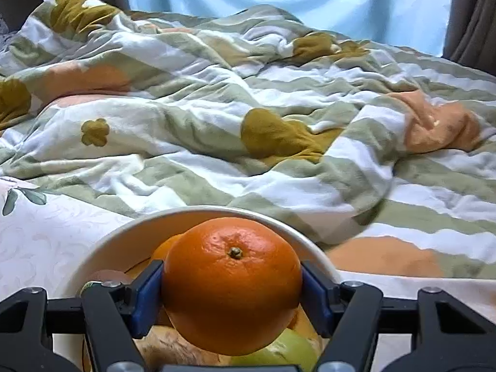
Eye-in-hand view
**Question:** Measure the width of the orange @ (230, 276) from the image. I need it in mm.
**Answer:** A grasp on the orange @ (230, 276) requires a jaw opening of about 46 millimetres.

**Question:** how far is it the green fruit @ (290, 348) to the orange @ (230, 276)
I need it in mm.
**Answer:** The distance from the green fruit @ (290, 348) to the orange @ (230, 276) is 80 millimetres.

